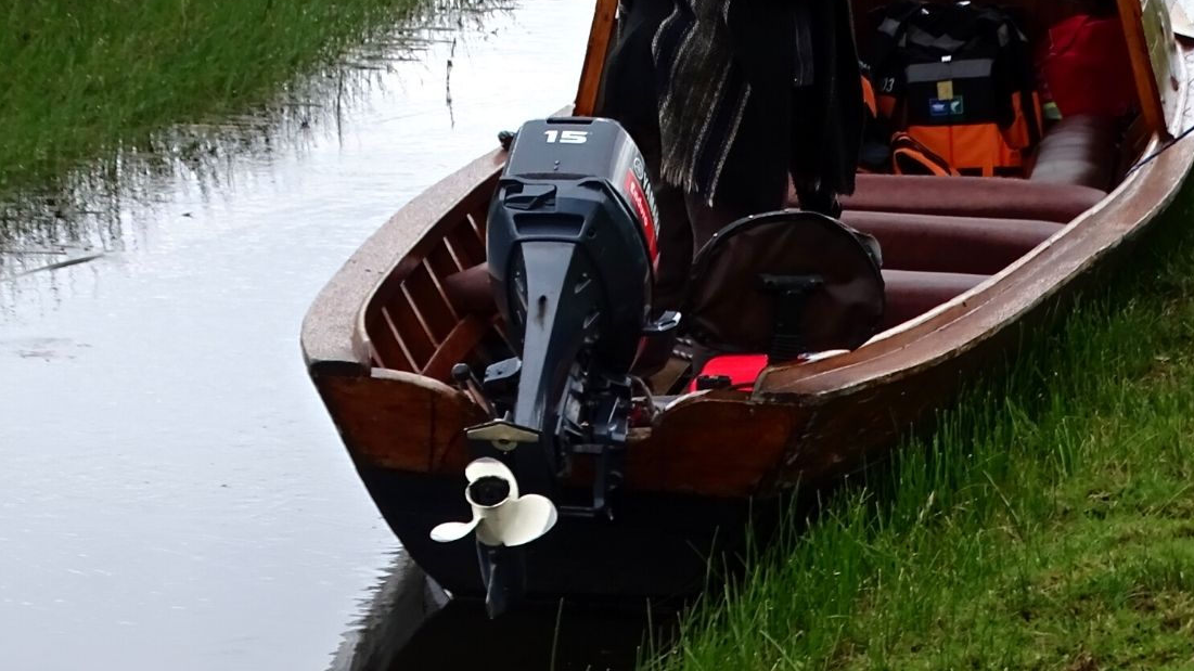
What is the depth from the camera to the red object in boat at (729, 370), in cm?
1028.9
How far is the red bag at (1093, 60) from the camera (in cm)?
1456.2
